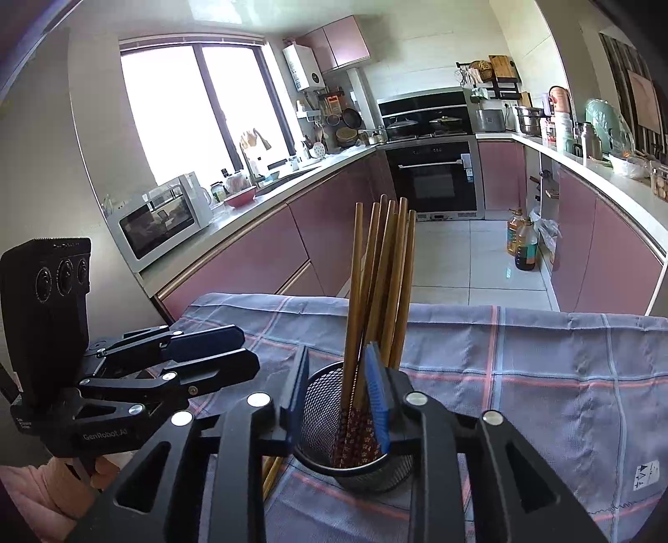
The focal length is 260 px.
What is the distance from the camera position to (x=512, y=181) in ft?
5.467

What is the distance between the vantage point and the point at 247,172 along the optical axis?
5.012 ft

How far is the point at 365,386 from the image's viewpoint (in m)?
0.169

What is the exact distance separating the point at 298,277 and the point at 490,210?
1.853 meters

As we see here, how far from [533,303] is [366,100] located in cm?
248.7

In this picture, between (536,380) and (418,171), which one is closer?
(536,380)

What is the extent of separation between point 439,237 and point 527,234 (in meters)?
0.817

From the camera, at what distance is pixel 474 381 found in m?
0.224

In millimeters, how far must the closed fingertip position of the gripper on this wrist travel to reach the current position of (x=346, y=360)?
50

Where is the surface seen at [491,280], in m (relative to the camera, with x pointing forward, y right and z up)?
(1.401, 0.981, 0.058)

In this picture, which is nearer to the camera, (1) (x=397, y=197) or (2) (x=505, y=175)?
(2) (x=505, y=175)

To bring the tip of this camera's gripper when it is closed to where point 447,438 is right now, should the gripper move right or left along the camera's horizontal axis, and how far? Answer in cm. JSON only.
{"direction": "right", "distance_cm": 3.1}

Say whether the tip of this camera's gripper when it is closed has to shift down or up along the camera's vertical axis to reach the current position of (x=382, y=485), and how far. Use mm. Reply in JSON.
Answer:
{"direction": "down", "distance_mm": 123}

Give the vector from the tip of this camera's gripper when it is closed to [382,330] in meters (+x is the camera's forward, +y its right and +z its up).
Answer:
(0.036, 0.030, 0.009)

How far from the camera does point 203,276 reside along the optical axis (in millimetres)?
783

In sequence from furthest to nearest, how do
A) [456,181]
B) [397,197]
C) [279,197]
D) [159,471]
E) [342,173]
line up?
[397,197]
[456,181]
[342,173]
[279,197]
[159,471]

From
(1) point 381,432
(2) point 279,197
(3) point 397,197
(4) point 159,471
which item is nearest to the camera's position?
(4) point 159,471

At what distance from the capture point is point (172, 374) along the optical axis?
0.103m

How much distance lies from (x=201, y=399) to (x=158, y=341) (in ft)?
0.755

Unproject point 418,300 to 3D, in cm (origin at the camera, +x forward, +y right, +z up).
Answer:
(147.4, 49.6, -6.5)

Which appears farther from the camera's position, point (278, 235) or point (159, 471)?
point (278, 235)

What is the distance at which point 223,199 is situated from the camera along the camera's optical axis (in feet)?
4.763

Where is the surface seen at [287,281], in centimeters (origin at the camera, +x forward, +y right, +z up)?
(116.9, -22.0, 3.4)

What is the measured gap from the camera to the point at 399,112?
2.068 m

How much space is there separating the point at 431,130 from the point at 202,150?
1927mm

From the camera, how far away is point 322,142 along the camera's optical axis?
7.192 feet

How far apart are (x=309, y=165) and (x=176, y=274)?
5.090 ft
